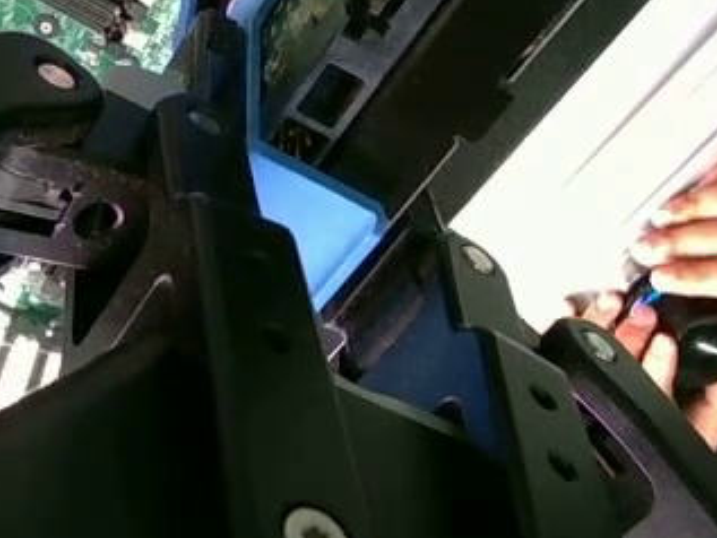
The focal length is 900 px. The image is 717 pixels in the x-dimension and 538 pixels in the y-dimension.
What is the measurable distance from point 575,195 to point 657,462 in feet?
1.20

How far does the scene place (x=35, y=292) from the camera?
46.4 centimetres

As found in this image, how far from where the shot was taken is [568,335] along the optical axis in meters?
0.13

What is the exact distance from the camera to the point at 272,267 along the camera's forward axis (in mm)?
91

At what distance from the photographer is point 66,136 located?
0.335 ft

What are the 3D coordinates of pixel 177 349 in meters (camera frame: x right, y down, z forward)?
(-0.017, 0.008, 0.086)

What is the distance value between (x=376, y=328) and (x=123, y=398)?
2.31 inches

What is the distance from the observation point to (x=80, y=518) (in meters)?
0.07

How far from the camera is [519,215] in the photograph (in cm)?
47.2

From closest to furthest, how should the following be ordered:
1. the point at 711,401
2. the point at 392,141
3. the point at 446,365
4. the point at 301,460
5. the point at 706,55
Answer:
the point at 301,460 < the point at 446,365 < the point at 392,141 < the point at 706,55 < the point at 711,401

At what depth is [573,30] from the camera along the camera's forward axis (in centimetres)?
22.3

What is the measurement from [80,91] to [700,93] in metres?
0.39

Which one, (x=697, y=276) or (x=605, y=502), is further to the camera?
(x=697, y=276)

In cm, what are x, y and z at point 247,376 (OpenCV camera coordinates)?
(-1.0, 0.9, 7.7)

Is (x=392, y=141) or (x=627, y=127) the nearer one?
(x=392, y=141)

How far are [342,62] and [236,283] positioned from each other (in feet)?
0.18

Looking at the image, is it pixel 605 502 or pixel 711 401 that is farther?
pixel 711 401

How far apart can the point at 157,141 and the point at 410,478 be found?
4.9 cm

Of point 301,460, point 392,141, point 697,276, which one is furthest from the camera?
point 697,276

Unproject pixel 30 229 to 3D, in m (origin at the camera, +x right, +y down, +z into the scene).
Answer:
(-0.039, -0.005, 0.104)

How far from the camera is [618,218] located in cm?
47.6

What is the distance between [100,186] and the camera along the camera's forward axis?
0.10m
